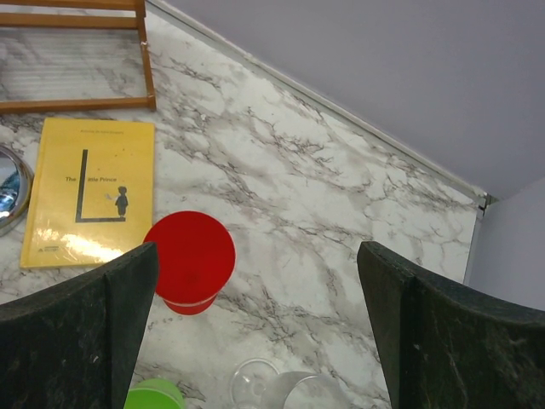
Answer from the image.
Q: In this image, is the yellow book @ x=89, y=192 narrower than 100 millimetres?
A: no
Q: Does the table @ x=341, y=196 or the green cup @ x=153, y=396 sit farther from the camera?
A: the table
